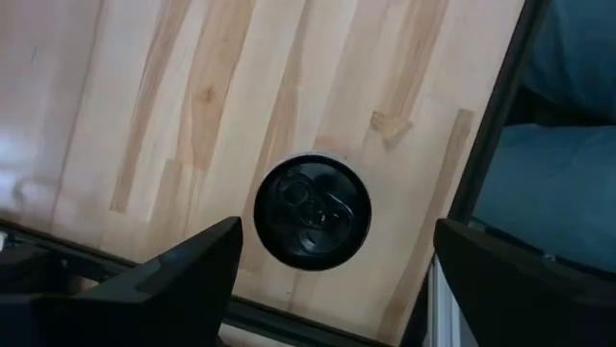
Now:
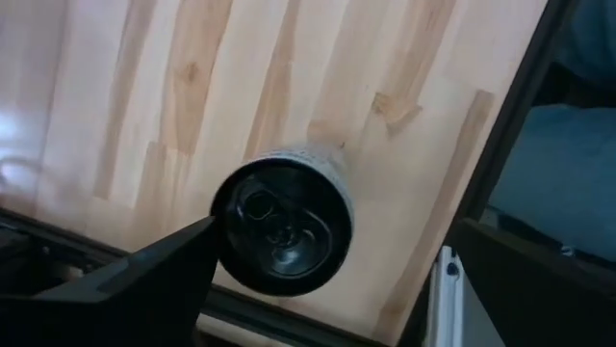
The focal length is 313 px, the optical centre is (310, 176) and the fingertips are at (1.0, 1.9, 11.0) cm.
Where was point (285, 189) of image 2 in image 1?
[318, 181]
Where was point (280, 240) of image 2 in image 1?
[312, 222]
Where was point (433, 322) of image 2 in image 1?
[433, 321]
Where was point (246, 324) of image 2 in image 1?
[258, 328]
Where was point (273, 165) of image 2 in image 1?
[308, 161]
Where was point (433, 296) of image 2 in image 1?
[431, 296]
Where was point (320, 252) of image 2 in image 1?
[344, 233]
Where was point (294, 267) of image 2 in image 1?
[321, 246]
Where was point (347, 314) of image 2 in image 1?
[353, 318]
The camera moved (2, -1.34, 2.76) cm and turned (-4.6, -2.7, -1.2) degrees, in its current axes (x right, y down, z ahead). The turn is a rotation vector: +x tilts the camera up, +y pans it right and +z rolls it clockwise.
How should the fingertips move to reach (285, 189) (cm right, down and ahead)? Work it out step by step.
Same point in image 1: (318, 181)
Lens distortion: small
Without the rotation = (318, 181) rotated by (4.6, 2.7, 1.2) degrees = (333, 156)
Parallax in x = 333 - 285 = 48 px
Pixels from centre = 333 - 310 = 23 px
Depth = (focal length * move right - pixels from centre * move ahead) / parallax = (313 * 2 - 23 * 2.76) / 48 = (626 - 63.48) / 48 = 562.52 / 48 = 11.7 cm
Right of the camera = (x - centre x) * depth / focal length = (285 - 310) * 11.7 / 313 = -0.9 cm
Down from the camera = (y - centre y) * depth / focal length = (189 - 176) * 11.7 / 313 = 0.5 cm
Offset = (right, down, depth) - fingertips = (-0.9, 0.5, 11.7) - (1.0, 1.9, 11.0) = (-1.9, -1.4, 0.7) cm
Would the fingertips close on that exact spot? maybe
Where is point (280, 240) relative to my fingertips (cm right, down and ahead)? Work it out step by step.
Same point in image 1: (312, 222)
Lens distortion: small
Without the rotation = (312, 222) rotated by (4.6, 2.7, 1.2) degrees = (326, 197)
Parallax in x = 326 - 280 = 46 px
Pixels from centre = 326 - 310 = 16 px
Depth = (focal length * move right - pixels from centre * move ahead) / parallax = (313 * 2 - 16 * 2.76) / 46 = (626 - 44.16) / 46 = 581.84 / 46 = 12.6 cm
Right of the camera = (x - centre x) * depth / focal length = (280 - 310) * 12.6 / 313 = -1.2 cm
Down from the camera = (y - centre y) * depth / focal length = (240 - 176) * 12.6 / 313 = 2.6 cm
Offset = (right, down, depth) - fingertips = (-1.2, 2.6, 12.6) - (1.0, 1.9, 11.0) = (-2.2, 0.7, 1.6) cm
Would the fingertips close on that exact spot? maybe
